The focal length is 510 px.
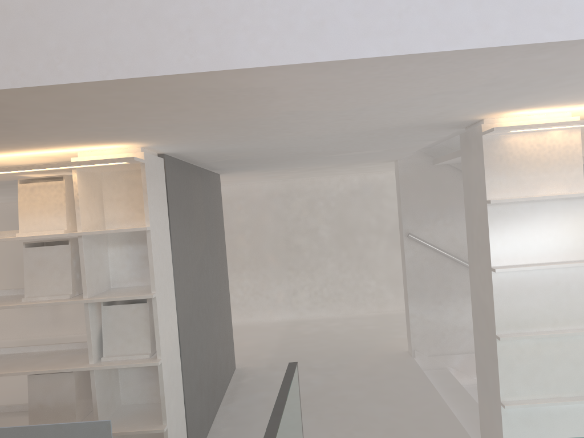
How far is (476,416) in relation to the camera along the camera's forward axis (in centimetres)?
361

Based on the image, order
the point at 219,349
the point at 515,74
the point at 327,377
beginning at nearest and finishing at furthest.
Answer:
1. the point at 515,74
2. the point at 219,349
3. the point at 327,377

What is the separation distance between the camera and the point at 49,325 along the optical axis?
6.73m

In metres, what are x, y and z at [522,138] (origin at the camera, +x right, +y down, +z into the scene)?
(1.11, -0.39, 2.43)

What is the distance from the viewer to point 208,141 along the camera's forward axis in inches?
97.6

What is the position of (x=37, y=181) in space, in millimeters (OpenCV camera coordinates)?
(-1395, -205, 2771)

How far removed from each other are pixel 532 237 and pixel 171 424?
2.03 metres

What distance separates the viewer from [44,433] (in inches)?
53.0

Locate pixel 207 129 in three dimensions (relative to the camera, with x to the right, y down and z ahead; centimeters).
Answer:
(-36, -38, 214)

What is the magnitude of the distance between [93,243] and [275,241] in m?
4.09

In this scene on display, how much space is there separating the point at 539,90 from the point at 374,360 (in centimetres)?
332

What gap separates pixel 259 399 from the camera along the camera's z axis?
3.93 m

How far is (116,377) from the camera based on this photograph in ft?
9.13

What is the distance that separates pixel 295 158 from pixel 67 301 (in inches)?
75.3

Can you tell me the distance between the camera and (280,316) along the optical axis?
6.65 metres

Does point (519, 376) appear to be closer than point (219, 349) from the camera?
Yes

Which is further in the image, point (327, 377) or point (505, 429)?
point (327, 377)

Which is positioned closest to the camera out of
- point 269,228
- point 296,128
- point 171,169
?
point 296,128

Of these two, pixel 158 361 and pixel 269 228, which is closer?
pixel 158 361

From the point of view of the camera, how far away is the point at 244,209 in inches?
261

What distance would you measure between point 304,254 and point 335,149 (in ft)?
11.3

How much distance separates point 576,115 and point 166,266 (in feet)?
7.48

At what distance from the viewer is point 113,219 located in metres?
2.79
